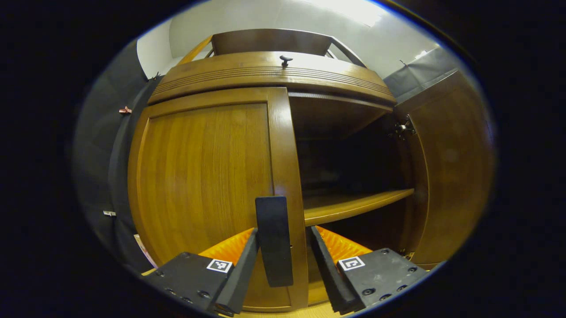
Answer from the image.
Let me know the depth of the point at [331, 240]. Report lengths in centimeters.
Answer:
Depth: 10.0 centimeters.
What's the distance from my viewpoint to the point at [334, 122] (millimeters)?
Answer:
The camera is 329 millimeters from the point at [334, 122].
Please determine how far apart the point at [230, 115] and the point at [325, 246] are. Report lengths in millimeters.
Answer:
The distance is about 196 millimeters.
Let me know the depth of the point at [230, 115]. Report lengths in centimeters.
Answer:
It's 16.9 centimeters away.
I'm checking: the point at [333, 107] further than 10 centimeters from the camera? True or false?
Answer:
true
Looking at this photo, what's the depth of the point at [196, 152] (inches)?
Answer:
The depth is 6.1 inches.
